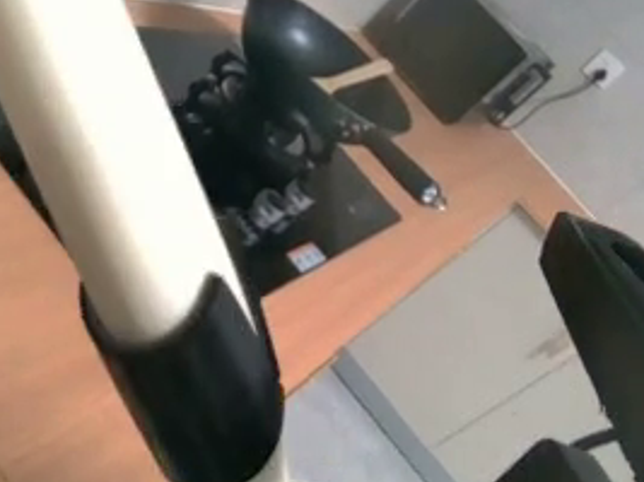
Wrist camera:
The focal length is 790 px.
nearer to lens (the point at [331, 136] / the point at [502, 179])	point at [331, 136]
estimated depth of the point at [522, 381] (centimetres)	185
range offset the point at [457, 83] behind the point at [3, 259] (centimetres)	97
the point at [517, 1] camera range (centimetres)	174
